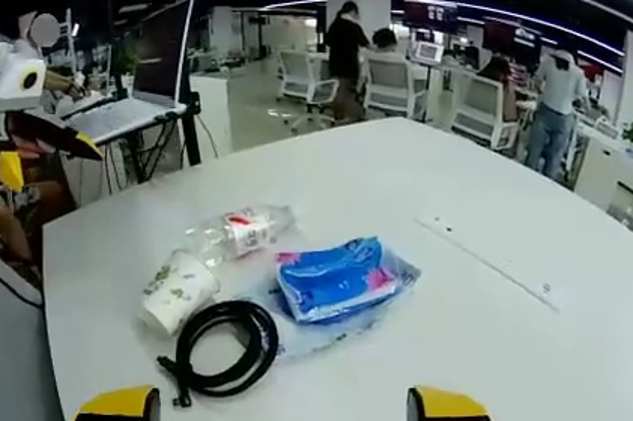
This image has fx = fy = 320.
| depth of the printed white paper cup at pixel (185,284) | 32 cm |
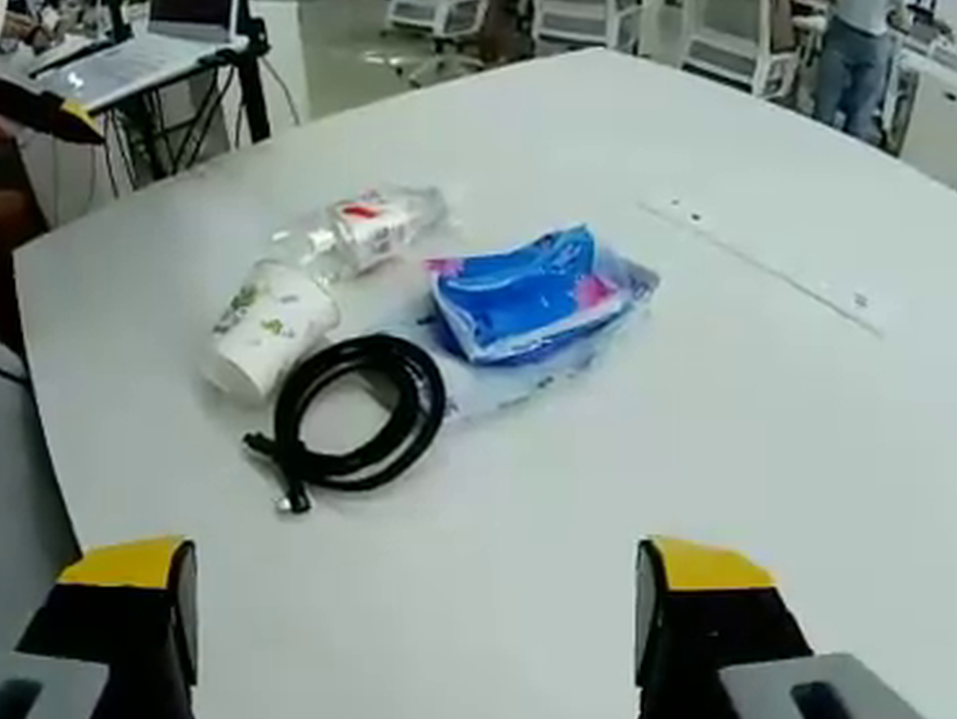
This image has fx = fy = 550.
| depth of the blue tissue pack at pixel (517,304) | 38 cm |
